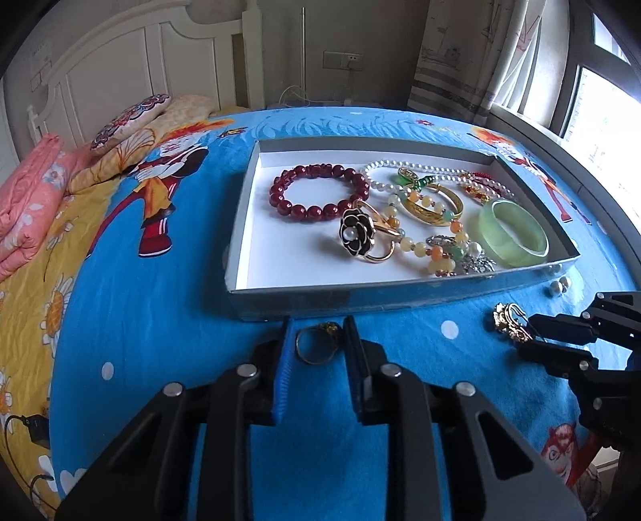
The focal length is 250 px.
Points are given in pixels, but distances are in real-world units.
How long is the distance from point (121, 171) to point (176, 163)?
61.1 centimetres

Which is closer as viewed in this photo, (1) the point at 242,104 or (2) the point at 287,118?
(2) the point at 287,118

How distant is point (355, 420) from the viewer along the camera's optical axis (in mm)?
99

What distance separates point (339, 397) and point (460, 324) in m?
0.085

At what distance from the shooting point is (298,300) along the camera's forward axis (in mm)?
115

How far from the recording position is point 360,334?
0.128 m

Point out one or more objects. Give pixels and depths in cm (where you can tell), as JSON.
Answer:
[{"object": "blue blanket", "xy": [160, 320], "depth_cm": 12.7}, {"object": "tray", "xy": [248, 224]}, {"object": "gold ring", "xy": [318, 346]}]

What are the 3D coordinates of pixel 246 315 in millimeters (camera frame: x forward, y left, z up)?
(122, 37, -26)

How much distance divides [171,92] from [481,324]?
1260mm

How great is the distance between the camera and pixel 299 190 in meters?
0.202

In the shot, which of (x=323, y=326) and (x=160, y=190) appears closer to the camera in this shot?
(x=323, y=326)

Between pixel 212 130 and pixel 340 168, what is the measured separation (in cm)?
24.3

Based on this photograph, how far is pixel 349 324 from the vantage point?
4.40 inches

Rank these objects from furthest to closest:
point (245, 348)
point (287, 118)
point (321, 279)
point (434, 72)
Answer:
point (434, 72) > point (287, 118) > point (321, 279) > point (245, 348)

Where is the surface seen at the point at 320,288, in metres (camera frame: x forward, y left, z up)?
(0.109, 0.000, -0.011)

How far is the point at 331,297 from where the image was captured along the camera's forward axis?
0.115 m

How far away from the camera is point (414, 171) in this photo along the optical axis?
0.772 feet

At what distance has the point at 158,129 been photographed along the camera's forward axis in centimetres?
58.2
